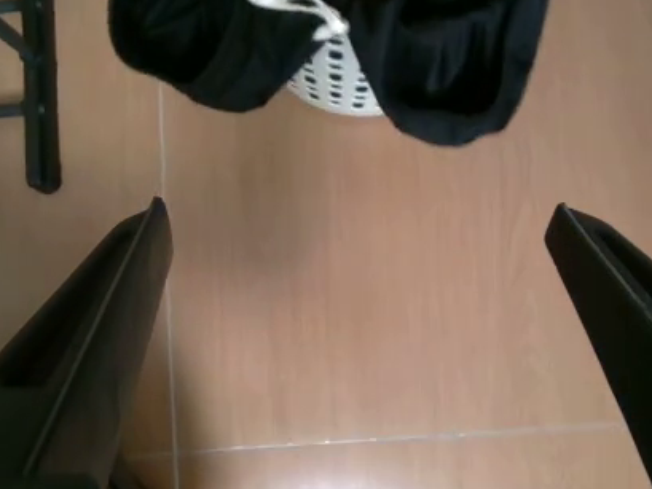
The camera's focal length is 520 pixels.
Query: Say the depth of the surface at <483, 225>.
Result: 78.4 cm
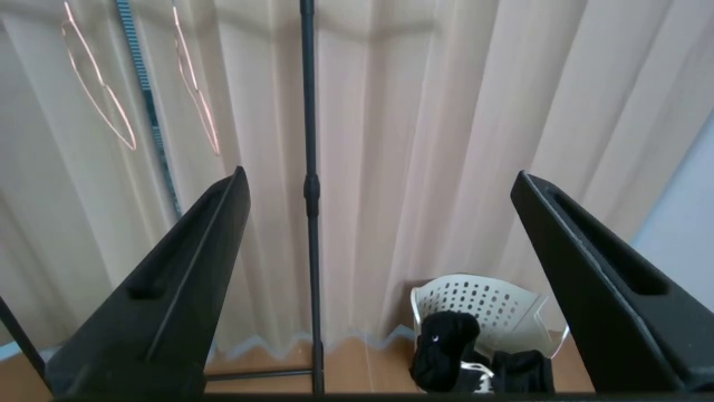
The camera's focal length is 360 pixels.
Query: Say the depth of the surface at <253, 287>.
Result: 117.6 cm
